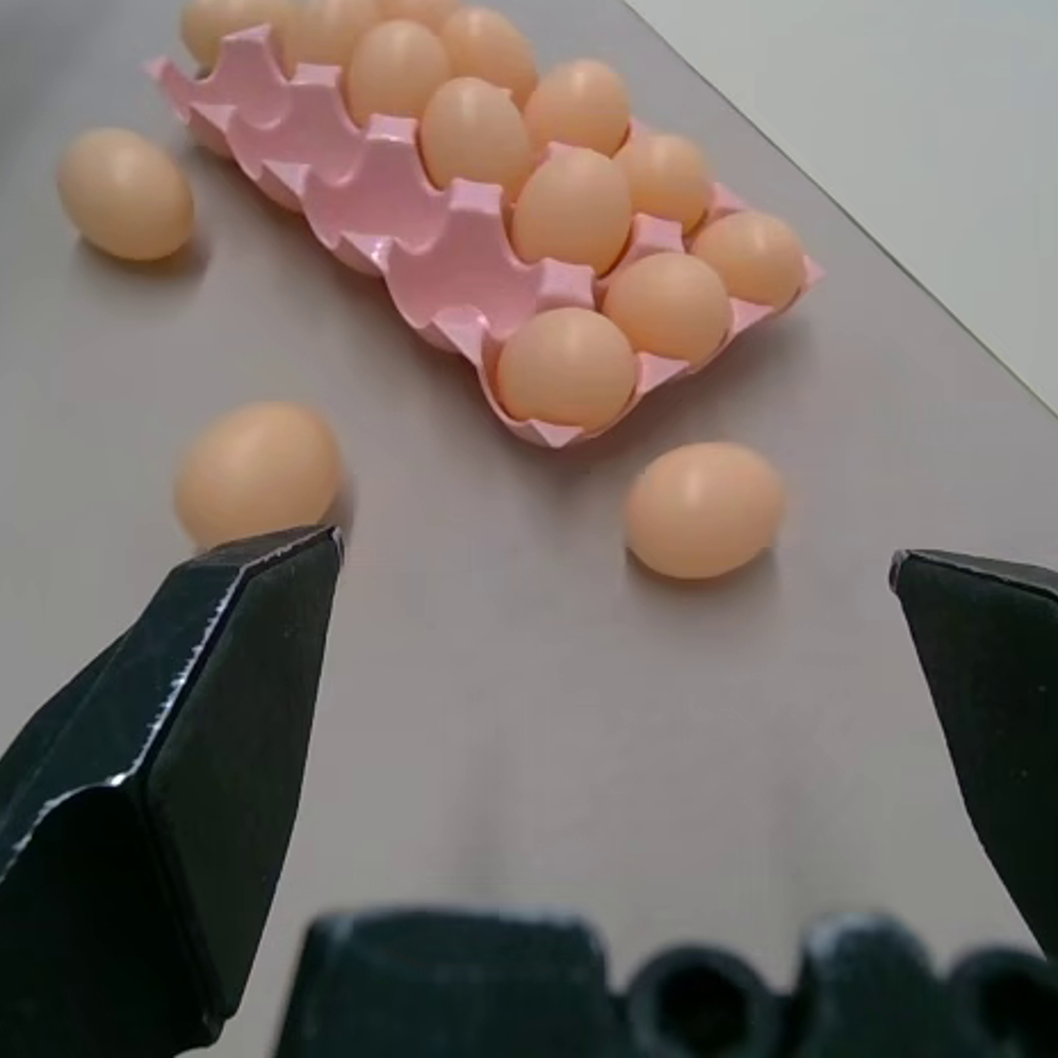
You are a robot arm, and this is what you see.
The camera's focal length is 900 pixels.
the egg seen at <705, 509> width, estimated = 4.3 cm.
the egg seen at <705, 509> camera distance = 24.3 cm.
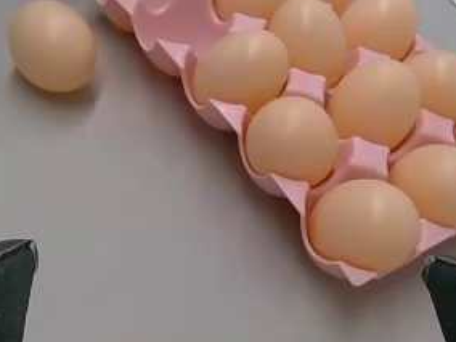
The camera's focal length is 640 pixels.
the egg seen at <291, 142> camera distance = 25.7 cm.
